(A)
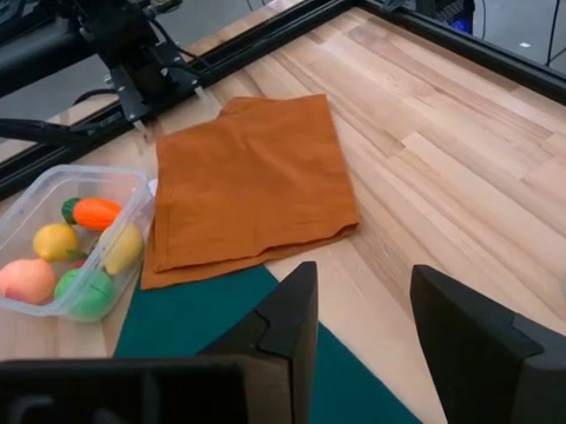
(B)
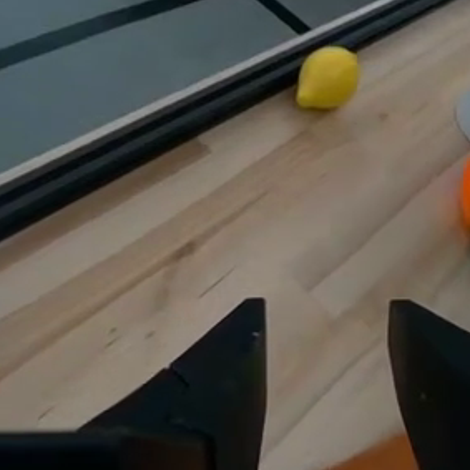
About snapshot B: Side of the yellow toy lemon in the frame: right.
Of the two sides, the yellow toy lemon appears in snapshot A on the left.
